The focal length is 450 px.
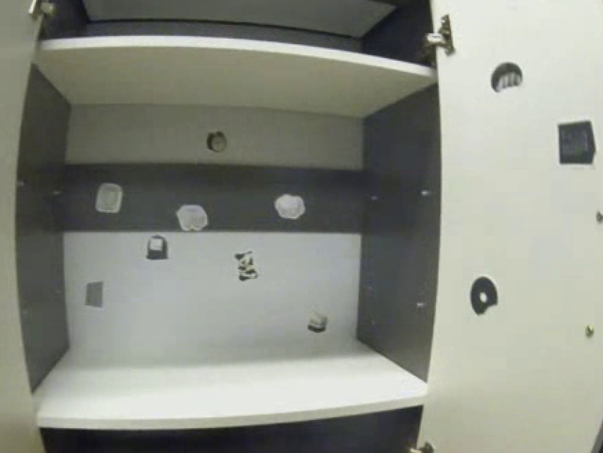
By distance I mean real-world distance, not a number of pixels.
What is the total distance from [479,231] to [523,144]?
112mm

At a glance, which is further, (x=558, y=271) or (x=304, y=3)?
(x=304, y=3)

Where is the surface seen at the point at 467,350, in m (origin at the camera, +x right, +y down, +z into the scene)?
(0.174, 0.141, 0.417)

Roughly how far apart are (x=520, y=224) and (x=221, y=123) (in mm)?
480

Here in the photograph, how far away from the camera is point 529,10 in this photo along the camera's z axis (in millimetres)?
341

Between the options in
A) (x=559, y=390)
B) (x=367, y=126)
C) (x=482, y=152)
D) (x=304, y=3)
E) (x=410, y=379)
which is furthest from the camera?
(x=367, y=126)

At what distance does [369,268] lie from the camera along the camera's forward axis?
0.701 metres

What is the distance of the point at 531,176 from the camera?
35.5 centimetres

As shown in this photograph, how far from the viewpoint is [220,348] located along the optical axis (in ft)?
2.139

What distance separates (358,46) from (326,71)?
283 mm

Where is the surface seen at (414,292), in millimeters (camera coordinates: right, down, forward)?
(148, 94, 555)

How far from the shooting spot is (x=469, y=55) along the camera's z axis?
440 mm

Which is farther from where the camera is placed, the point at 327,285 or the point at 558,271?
the point at 327,285

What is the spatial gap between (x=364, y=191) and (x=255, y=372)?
14.64 inches

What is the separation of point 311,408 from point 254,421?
6.4 cm

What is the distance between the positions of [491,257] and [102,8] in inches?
26.33

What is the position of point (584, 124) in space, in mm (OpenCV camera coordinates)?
(226, -99, 294)

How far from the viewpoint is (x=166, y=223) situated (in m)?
0.647

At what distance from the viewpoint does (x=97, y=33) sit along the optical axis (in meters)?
0.608

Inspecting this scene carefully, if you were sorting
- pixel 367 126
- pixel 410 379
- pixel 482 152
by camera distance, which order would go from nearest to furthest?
pixel 482 152 < pixel 410 379 < pixel 367 126

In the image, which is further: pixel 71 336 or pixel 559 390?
pixel 71 336

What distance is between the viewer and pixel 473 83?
43.6 cm

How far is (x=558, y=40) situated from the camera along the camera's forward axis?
0.312 meters
